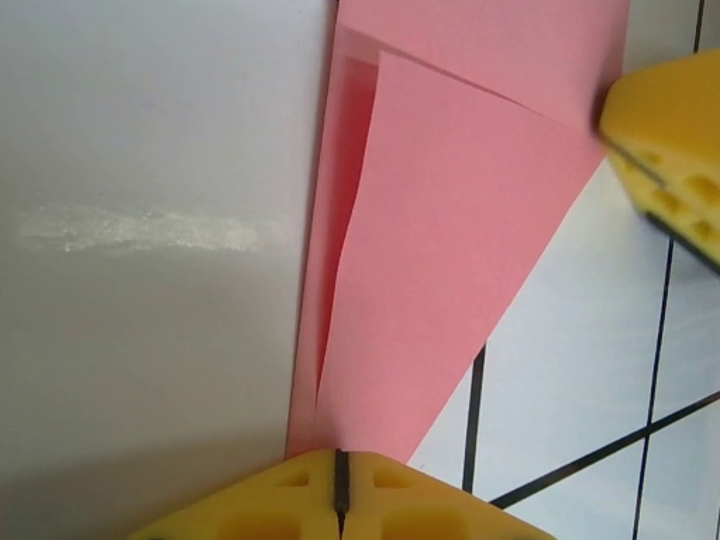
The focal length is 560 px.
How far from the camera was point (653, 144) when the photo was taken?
0.128 meters

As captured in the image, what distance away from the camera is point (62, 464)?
0.215ft

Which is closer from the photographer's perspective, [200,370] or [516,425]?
[200,370]

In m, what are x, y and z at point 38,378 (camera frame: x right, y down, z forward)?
(-0.038, 0.013, 0.063)

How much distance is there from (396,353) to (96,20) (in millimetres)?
70

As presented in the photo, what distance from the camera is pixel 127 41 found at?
65 millimetres

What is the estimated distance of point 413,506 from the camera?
7.2 cm

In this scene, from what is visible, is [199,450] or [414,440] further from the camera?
[414,440]

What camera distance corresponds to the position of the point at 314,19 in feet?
0.271

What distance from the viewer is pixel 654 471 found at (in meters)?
0.200

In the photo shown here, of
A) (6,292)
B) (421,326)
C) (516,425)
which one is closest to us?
(6,292)

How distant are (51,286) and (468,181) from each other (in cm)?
7.7

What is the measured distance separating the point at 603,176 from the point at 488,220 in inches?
1.99

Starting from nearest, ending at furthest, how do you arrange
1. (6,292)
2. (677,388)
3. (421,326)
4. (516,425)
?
1. (6,292)
2. (421,326)
3. (516,425)
4. (677,388)

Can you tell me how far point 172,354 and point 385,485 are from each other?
36 millimetres

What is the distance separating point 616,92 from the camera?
137 millimetres

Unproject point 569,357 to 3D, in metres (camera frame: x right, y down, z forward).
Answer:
(0.055, 0.023, 0.148)

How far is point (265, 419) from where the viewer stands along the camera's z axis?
0.085 m

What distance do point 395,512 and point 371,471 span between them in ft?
0.040

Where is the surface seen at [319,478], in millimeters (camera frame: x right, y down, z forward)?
(-6, 30, 80)

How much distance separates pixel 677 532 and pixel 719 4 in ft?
0.637

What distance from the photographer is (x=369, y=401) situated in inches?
3.92

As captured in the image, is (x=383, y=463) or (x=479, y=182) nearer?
(x=383, y=463)
